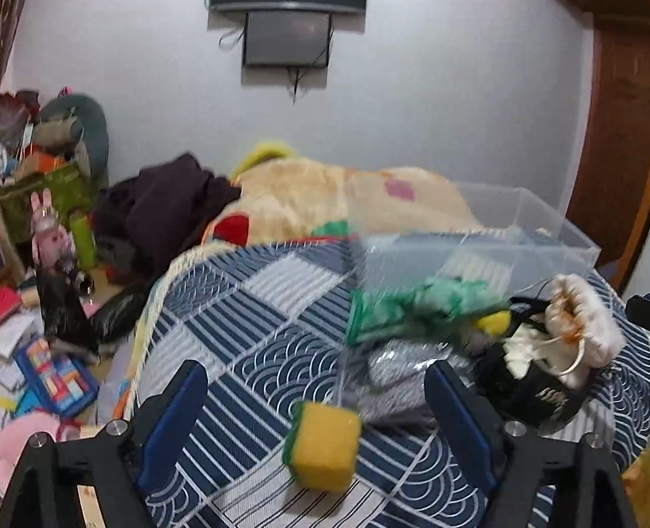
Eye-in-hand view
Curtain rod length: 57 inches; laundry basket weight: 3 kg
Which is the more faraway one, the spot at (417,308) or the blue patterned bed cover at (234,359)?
The blue patterned bed cover

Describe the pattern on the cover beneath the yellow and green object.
Patchwork of stripes and wave-like arcs

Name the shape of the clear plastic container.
Rectangular box

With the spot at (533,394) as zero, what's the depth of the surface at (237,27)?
98.1cm

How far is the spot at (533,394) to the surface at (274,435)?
16.8cm

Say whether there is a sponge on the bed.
Yes, there is.

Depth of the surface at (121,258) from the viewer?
65.4cm

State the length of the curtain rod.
57 inches

